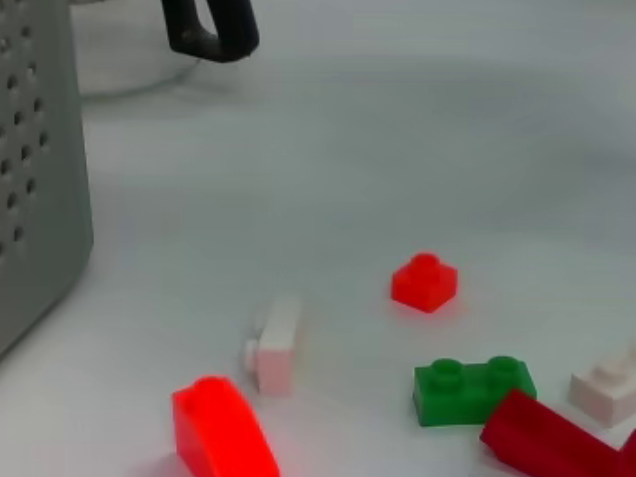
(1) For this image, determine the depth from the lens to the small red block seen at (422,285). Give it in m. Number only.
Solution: 0.349
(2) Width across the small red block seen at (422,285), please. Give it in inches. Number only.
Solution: 0.7
